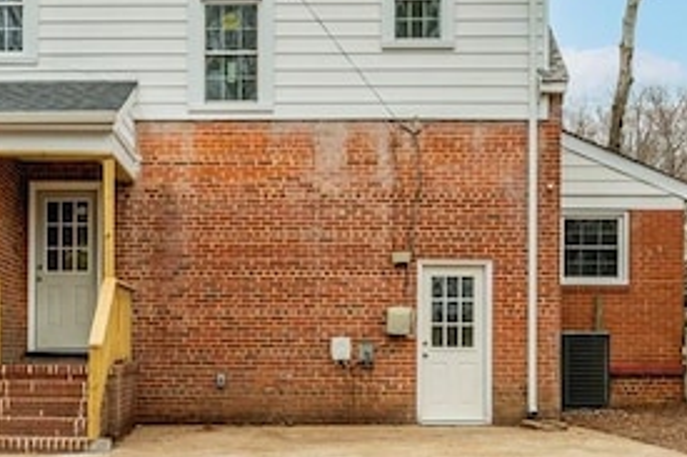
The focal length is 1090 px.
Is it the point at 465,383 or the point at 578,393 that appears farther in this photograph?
the point at 578,393

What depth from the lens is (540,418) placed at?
45.0 ft

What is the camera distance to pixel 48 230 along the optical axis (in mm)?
13355

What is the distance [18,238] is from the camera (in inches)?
504

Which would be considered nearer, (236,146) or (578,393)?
(236,146)

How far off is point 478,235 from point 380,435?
9.33 feet

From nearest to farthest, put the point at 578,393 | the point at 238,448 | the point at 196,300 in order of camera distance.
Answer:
the point at 238,448 → the point at 196,300 → the point at 578,393

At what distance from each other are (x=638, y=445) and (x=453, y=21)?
17.7 feet

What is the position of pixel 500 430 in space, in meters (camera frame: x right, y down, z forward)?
(1.79, 2.32, 13.00)

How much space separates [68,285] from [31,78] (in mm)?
2612

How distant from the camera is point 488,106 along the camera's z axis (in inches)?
536

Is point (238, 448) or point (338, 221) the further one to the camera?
point (338, 221)

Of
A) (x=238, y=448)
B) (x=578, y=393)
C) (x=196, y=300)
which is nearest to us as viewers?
(x=238, y=448)

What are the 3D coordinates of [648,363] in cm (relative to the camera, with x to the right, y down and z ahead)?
(438, 194, 1657)

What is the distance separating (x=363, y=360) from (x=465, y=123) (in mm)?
3155

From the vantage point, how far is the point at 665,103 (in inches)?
1818

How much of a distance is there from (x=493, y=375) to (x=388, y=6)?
471 centimetres

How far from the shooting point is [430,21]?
44.8 ft

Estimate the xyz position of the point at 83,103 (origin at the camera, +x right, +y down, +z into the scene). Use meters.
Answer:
(-2.86, -1.37, 11.77)

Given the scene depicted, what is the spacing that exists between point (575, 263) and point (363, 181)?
460 cm

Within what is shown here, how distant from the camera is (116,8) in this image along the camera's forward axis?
519 inches

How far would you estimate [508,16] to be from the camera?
13566 millimetres

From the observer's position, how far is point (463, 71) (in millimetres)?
13576
